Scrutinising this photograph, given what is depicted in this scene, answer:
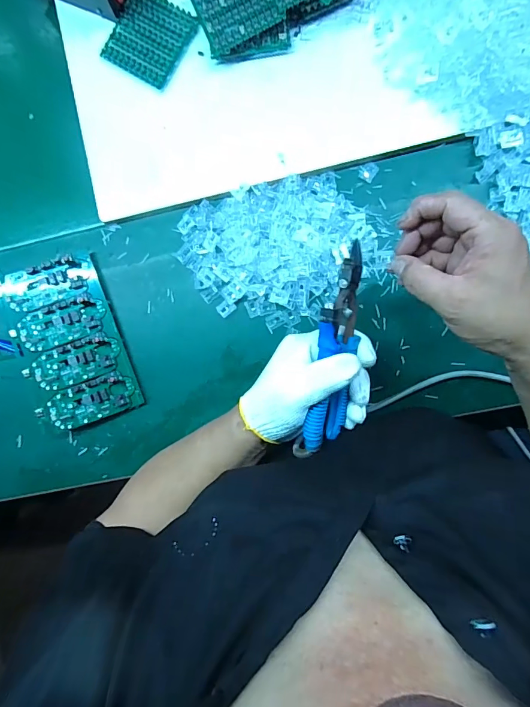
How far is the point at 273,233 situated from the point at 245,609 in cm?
34.9

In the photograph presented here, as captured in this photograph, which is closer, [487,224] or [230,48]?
[487,224]

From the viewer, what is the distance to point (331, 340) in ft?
1.13

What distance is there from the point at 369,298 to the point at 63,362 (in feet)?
1.16

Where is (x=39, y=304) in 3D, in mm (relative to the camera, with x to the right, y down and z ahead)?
(-253, -55, 461)

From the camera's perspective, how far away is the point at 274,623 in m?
0.20

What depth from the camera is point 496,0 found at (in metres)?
0.37

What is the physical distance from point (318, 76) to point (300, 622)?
50.3cm

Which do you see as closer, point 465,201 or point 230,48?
point 465,201

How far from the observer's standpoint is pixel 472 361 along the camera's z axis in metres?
0.43

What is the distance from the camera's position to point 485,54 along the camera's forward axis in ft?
1.25

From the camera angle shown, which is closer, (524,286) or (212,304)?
(524,286)

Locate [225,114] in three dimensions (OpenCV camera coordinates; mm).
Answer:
(-44, -267, 452)

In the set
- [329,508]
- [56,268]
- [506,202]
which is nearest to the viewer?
[329,508]

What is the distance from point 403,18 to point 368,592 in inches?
20.57

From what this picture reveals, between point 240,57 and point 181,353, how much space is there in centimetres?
33.5

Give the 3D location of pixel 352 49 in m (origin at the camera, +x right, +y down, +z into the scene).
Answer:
(0.095, -0.328, 0.433)

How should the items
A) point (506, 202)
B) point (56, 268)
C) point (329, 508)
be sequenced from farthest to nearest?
point (56, 268), point (506, 202), point (329, 508)

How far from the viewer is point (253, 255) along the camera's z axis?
443mm

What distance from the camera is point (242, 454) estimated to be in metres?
0.40

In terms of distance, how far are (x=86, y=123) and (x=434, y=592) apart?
1.782 ft

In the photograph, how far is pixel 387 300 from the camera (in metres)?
0.45

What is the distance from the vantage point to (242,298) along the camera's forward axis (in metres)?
0.46
